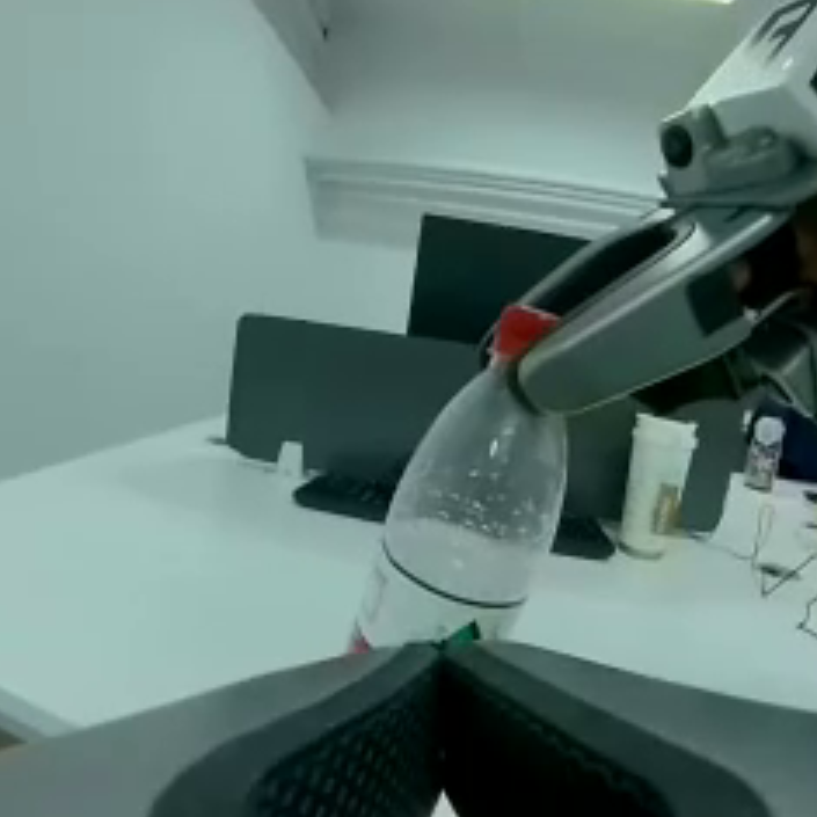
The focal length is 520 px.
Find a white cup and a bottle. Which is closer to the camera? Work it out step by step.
White cup: pixel (662, 443), depth ≈ 67.0 cm
Bottle: pixel (474, 512), depth ≈ 17.1 cm
Comparison: 17.1 < 67.0
Answer: bottle
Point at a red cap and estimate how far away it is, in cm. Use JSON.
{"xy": [523, 325], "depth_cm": 18.3}
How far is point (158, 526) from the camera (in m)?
0.576
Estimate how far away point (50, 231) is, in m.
1.275
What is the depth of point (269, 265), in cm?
284.4
